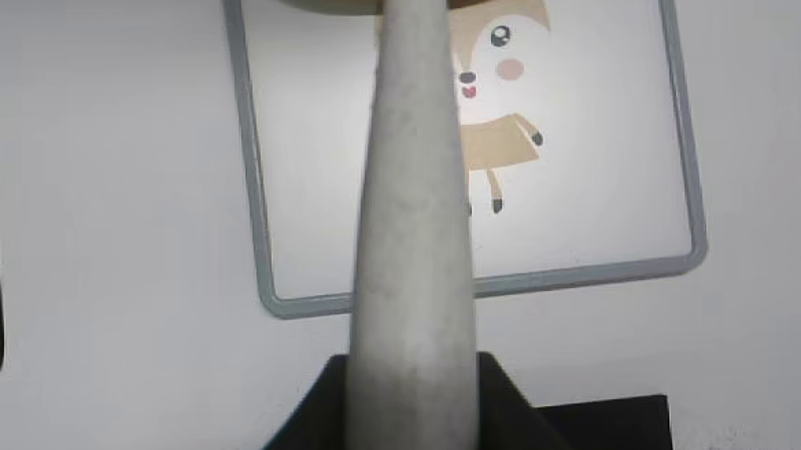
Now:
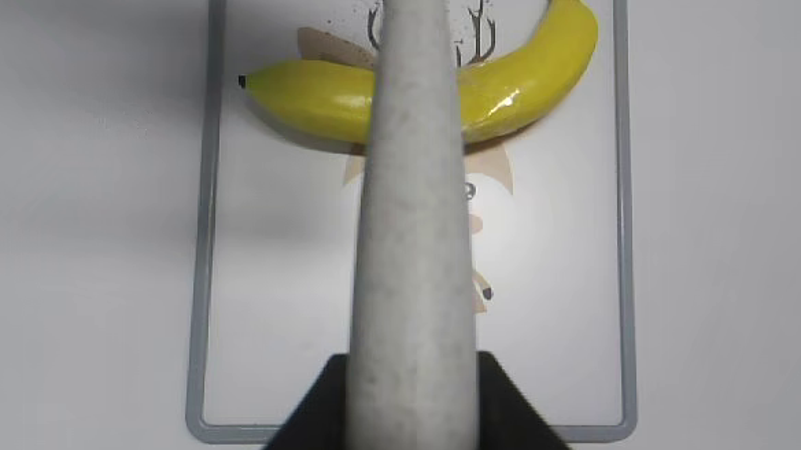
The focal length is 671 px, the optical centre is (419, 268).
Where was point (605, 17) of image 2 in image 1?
out of view
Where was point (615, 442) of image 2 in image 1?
[684, 273]
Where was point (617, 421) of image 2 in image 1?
[687, 251]
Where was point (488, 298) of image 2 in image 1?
[539, 144]
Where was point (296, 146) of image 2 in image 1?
[320, 13]
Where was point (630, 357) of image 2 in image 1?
[691, 183]
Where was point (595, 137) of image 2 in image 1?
out of view
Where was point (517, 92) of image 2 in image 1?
out of view
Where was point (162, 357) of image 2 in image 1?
[225, 243]
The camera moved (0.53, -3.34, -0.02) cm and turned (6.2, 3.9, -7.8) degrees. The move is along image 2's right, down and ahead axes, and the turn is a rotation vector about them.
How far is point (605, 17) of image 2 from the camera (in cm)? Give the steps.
Same point in image 1: out of view, so can't triangulate
Estimated depth ≈ 36.1 cm
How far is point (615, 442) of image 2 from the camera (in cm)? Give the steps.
Same point in image 1: (684, 273)
Lens distortion: small
Without the rotation = (684, 273) rotated by (-6.2, -3.9, 7.8) degrees = (627, 377)
Parallax in y = 377 - 442 = -65 px
Pixels from centre = 377 - 268 = 109 px
Depth = (focal length * move down - pixels from centre * move ahead) / parallax = (671 * (-3.34) - 109 * (-0.02)) / (-65) = (-2241.14 - (-2.18)) / (-65) = -2238.96 / (-65) = 34.4 cm
